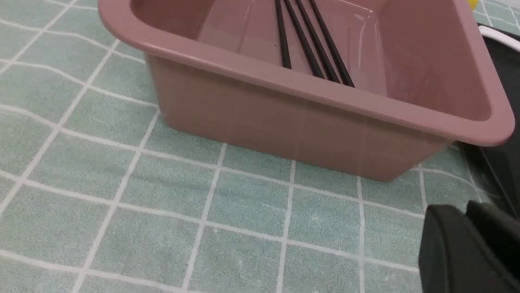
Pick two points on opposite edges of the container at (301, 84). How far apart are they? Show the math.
Physical size ≈ 20.8 cm
Edges: (149, 70), (495, 70)
Size in the image = 495 − 149 = 346 px
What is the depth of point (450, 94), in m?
0.284
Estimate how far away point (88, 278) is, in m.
0.199
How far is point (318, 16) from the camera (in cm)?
42.2
